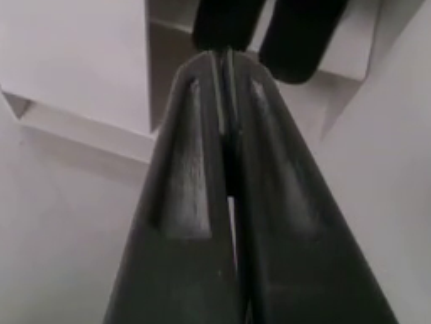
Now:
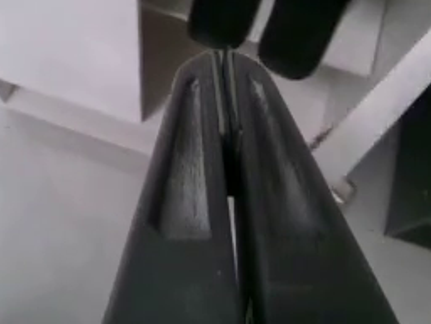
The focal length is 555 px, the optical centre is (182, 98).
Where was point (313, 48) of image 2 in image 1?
[311, 53]
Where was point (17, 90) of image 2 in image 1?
[31, 105]
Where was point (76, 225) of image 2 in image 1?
[88, 236]
